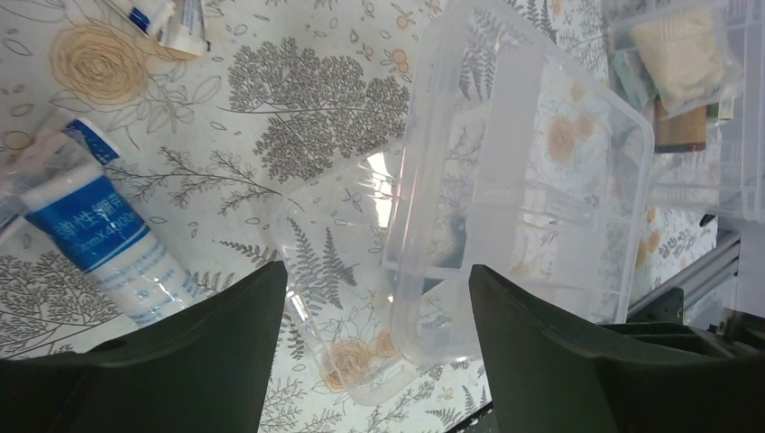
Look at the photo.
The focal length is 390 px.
(1) In image terms, is the blue label near (94,225) left of the end effector?
A. No
B. Yes
Solution: B
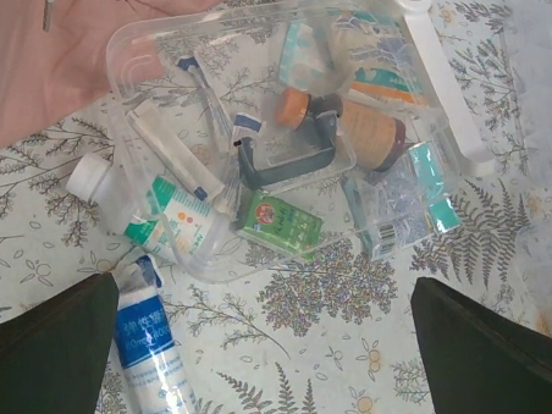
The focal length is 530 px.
(2) In image terms, is the brown bottle near (373,131) left of the end effector?
A. No
B. Yes
Solution: A
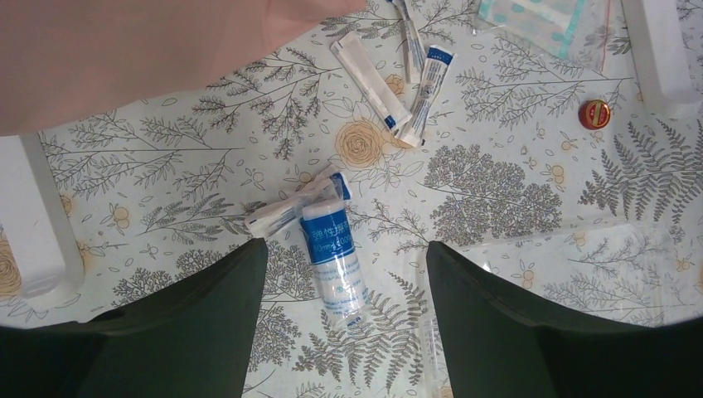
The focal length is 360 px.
(3) In image terms, is the blue label near (328,234) left of the end effector?
A. No
B. Yes
Solution: B
